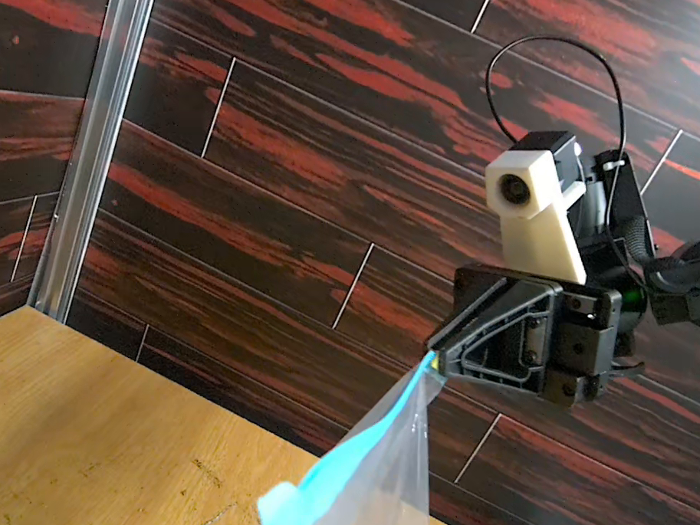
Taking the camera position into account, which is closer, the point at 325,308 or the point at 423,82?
the point at 423,82

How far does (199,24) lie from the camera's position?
575mm

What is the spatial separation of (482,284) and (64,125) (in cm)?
47.7

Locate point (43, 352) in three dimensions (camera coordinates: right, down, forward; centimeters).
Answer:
(-35.4, 9.8, 53.9)

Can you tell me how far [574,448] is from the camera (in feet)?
2.126

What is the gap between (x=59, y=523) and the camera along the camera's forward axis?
374 millimetres

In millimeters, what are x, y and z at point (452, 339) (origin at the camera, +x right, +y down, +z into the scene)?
(57, 43, 310)

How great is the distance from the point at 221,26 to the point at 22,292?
389mm

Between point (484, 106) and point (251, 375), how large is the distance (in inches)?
15.47

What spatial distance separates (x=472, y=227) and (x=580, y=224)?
0.768ft

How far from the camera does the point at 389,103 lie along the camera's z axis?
0.579m

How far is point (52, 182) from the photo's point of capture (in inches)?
22.40

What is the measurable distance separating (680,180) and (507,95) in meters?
0.186

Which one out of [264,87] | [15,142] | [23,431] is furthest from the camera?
[264,87]

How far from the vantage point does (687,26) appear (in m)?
0.555

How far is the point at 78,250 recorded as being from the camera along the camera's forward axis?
614mm

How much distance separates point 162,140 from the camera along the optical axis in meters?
0.598

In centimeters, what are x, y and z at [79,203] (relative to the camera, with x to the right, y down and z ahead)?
(-33.4, -6.7, 59.4)

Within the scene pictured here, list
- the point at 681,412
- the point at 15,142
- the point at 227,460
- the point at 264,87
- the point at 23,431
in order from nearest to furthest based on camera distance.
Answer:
the point at 23,431
the point at 15,142
the point at 227,460
the point at 264,87
the point at 681,412

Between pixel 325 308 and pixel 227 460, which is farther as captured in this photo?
pixel 325 308

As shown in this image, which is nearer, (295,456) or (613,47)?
(613,47)

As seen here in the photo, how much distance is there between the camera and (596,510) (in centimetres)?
66.2

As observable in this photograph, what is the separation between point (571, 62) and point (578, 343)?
1.103 ft
